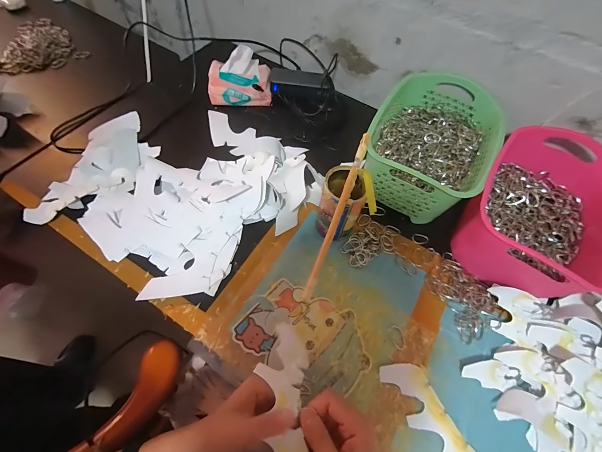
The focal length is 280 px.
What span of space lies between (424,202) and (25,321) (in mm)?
1520

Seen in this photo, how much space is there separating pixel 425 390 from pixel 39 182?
2.449ft

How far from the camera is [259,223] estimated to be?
0.49m

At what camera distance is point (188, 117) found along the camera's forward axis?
1.971ft

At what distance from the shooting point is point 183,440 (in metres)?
0.29

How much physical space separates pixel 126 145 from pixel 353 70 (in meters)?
0.49

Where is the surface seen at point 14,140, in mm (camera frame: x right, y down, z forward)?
(-555, -166, 544)

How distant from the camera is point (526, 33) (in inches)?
17.24

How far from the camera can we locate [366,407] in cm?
37.1

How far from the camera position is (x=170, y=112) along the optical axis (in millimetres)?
603

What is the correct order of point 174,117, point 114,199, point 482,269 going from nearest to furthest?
point 482,269 < point 114,199 < point 174,117

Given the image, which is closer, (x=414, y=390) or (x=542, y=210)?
(x=414, y=390)

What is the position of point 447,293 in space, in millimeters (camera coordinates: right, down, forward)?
(234, 108, 449)

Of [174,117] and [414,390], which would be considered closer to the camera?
[414,390]

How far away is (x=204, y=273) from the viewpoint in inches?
17.00

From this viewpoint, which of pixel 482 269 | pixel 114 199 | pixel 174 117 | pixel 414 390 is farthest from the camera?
pixel 174 117

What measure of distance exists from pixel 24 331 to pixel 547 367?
1.64 meters

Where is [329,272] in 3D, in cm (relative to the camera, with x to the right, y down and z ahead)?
(4.5, 7.5, 44.9)

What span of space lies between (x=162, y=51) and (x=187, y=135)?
256 mm

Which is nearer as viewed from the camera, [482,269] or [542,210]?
[482,269]

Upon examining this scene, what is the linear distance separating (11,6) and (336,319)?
45.97 inches

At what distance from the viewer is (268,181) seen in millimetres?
492

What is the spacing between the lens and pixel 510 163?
0.53 m
